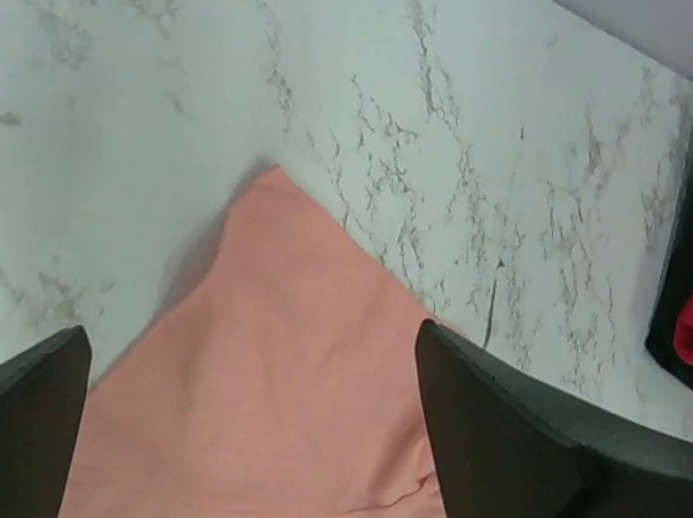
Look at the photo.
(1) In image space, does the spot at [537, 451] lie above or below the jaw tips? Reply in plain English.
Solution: The spot at [537, 451] appears below the jaw tips in the image.
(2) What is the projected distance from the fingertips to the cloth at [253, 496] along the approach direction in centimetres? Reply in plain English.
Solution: About 2.9 cm, forward only.
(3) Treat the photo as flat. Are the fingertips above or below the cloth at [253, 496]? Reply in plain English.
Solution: The fingertips appear above the cloth at [253, 496] in the photo.
